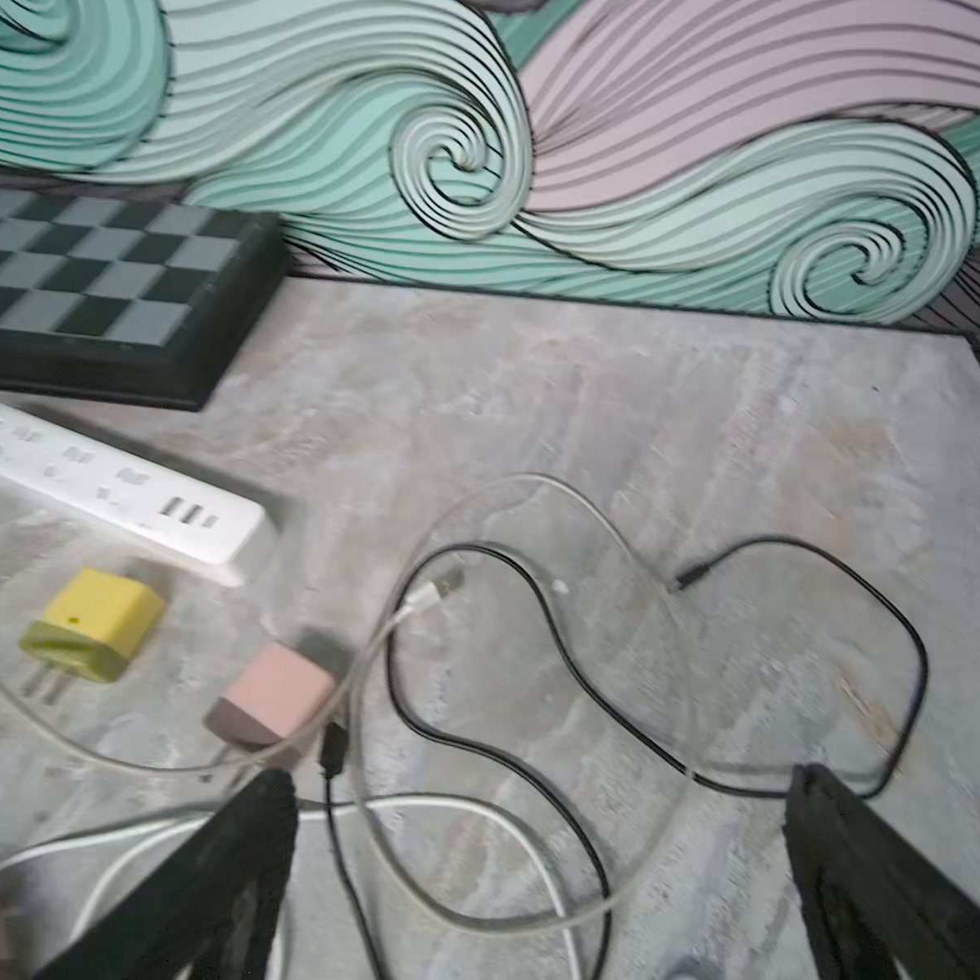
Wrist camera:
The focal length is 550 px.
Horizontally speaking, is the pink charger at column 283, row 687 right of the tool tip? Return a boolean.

False

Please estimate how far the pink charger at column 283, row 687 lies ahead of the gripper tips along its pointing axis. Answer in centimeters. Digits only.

13.1

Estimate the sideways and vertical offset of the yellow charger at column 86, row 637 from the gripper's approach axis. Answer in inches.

left 8.7, down 3.8

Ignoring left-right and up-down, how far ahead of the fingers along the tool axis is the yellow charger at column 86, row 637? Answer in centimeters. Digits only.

14.7

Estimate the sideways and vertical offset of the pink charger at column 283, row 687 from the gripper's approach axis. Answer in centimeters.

left 11.9, down 11.0

